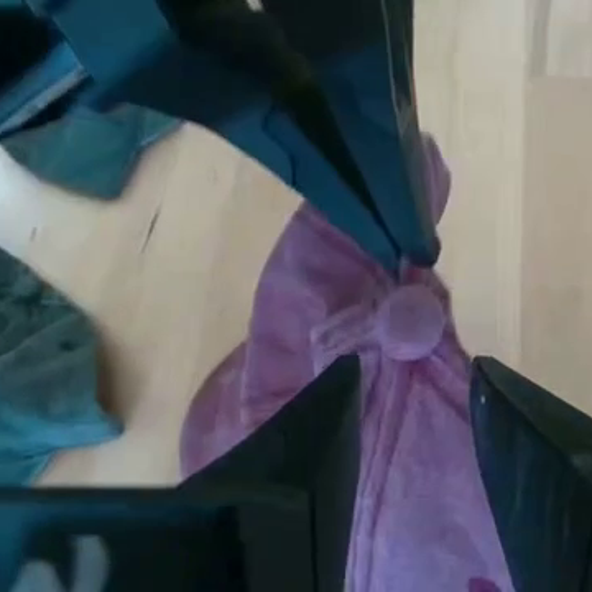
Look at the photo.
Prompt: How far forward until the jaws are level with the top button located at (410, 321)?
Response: Approx. 2.2 centimeters

